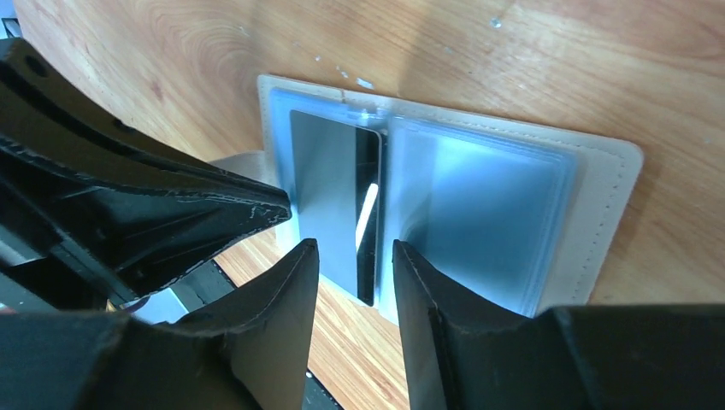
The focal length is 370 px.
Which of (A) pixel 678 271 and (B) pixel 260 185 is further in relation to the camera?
(B) pixel 260 185

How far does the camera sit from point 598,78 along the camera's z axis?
0.310ft

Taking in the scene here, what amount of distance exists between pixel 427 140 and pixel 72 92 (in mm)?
132

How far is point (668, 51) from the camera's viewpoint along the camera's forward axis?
3.31 inches

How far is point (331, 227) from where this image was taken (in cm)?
17.7

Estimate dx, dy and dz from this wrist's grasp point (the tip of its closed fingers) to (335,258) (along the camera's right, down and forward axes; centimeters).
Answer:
(-0.6, 1.0, 3.4)

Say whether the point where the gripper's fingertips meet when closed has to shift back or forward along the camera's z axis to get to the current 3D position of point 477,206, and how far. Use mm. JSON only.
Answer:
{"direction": "back", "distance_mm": 25}

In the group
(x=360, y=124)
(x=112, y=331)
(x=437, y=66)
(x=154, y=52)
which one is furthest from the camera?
(x=154, y=52)

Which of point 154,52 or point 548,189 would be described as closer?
point 548,189

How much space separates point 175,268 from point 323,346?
0.11 metres

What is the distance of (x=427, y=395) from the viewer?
8.2 cm

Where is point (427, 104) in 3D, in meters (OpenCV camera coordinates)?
(0.024, -0.035, 0.129)

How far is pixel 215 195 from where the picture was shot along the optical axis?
157mm

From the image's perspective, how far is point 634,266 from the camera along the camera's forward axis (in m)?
0.10

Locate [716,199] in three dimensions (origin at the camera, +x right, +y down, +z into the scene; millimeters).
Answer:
(87, -1, 88)

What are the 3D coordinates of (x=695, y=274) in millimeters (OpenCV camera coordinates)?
(89, 19, 96)

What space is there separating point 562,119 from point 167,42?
0.23 m

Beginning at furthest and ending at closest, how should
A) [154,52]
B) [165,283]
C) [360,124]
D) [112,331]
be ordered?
[154,52] > [165,283] > [360,124] > [112,331]

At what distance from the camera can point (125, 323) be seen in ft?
0.11

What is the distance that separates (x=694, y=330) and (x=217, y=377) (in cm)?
5.6

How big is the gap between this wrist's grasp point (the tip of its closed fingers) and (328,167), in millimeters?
37

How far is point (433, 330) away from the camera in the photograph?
7.3 cm

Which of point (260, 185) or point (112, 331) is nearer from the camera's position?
point (112, 331)

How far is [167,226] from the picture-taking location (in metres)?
0.16

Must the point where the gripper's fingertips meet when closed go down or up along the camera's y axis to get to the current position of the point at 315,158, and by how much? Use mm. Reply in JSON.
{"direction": "up", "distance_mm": 38}

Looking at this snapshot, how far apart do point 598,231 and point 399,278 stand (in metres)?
0.06

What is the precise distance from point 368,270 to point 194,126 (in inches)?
6.46
